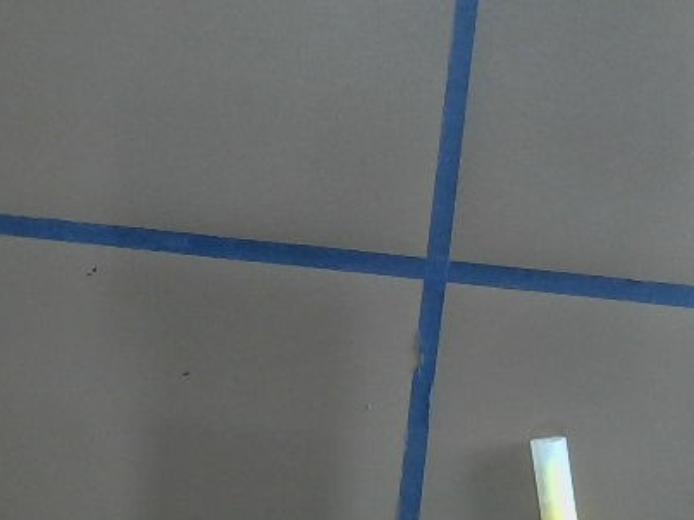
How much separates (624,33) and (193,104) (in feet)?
0.658

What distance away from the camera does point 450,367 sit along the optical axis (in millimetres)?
360

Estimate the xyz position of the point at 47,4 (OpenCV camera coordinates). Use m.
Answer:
(-0.142, -0.121, 0.391)

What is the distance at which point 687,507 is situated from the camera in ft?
1.131

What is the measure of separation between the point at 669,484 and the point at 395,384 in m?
0.131

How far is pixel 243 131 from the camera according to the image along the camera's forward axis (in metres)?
0.377

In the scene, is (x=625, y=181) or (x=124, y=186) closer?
(x=625, y=181)

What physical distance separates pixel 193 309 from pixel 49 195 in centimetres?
8.8

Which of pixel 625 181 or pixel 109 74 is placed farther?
pixel 109 74

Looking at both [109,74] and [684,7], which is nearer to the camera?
[684,7]

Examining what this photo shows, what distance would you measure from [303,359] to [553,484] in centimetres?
12.6

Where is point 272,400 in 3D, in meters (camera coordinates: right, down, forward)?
(-0.034, 0.065, 0.367)

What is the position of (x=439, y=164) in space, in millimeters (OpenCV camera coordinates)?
(43, -44, 367)

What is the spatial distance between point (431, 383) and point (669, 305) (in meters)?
0.113

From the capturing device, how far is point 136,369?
14.75 inches

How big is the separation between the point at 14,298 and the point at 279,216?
132mm

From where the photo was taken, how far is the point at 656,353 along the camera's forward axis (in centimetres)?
35.1

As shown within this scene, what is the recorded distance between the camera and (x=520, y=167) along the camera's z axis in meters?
0.363

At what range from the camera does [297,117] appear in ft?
1.229

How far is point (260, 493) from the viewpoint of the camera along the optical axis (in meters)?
0.365

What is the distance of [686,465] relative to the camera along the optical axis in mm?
346
